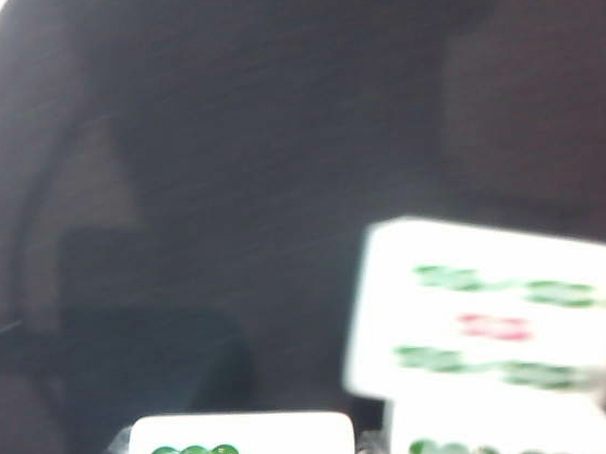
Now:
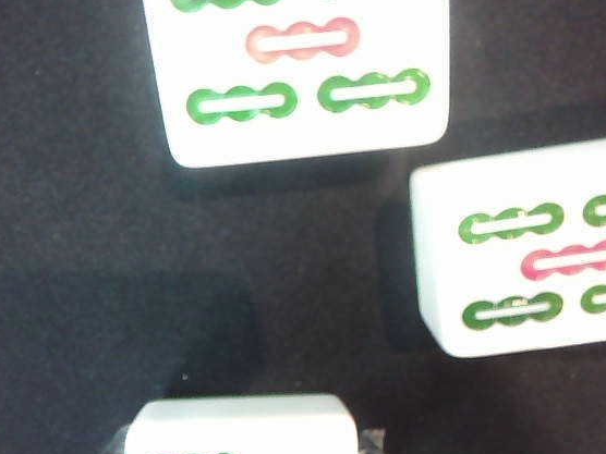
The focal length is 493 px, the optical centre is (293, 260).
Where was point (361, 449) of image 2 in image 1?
on the gripper
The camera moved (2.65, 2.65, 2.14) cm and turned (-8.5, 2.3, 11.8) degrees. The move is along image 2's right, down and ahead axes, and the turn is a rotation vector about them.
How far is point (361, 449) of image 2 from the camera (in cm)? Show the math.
In image 1: it moves with the camera, so can't triangulate
Depth by eye ≈ 9.1 cm
